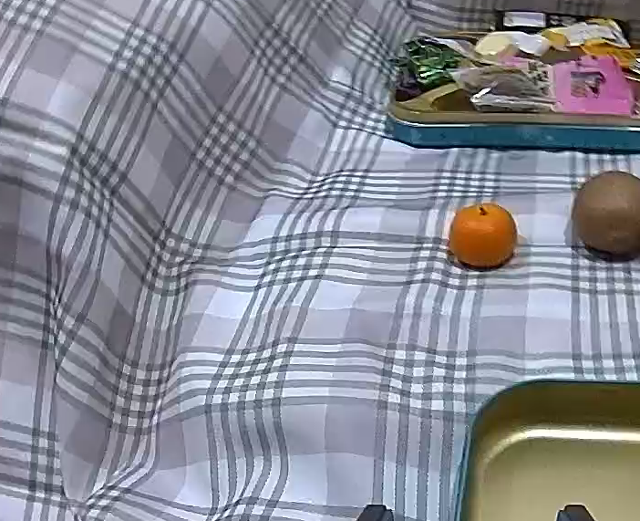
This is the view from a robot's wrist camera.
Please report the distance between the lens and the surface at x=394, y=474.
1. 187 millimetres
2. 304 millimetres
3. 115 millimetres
2.
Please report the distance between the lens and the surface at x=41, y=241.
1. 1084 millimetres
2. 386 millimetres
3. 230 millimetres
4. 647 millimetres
2.
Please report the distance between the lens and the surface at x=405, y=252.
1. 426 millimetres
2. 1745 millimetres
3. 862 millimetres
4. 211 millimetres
1.
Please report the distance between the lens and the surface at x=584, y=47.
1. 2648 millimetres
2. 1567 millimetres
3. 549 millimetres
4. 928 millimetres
3.
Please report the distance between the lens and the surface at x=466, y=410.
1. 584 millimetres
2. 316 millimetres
2.
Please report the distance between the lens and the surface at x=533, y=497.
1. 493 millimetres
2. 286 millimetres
2.
